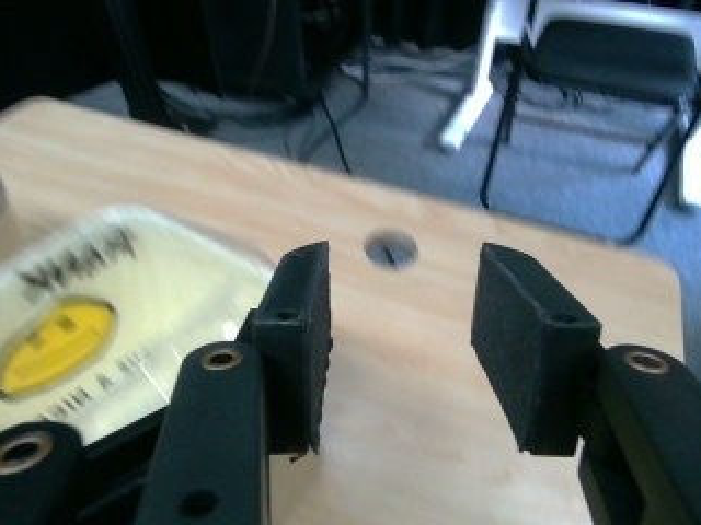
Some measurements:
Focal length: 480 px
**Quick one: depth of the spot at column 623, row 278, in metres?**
About 0.421 m

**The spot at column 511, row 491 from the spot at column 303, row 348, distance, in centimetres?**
About 28.3 cm

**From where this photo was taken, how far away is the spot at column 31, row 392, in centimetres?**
About 31.6 cm

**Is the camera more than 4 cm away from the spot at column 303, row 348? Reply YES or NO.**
YES

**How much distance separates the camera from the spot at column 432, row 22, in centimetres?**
About 205.4 cm

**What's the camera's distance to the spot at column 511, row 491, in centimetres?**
About 29.9 cm

